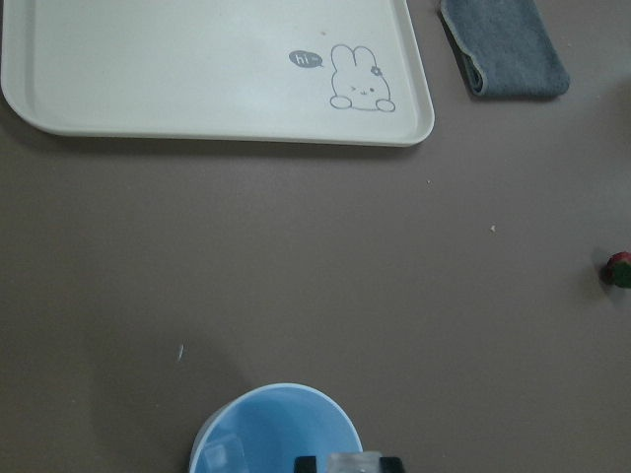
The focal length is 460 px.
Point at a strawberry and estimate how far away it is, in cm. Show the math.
Position in the image: (616, 273)
Opposite edges: (616, 253), (616, 285)
Apparent size = 285 − 253 = 32 px
Physical size ≈ 2.8 cm
Distance from the camera = focal length × physical size ÷ apparent size = 460 × 2.8 ÷ 32 = 40.2 cm
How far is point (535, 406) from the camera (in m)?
0.346
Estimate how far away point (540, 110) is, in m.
0.450
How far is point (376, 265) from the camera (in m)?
0.332
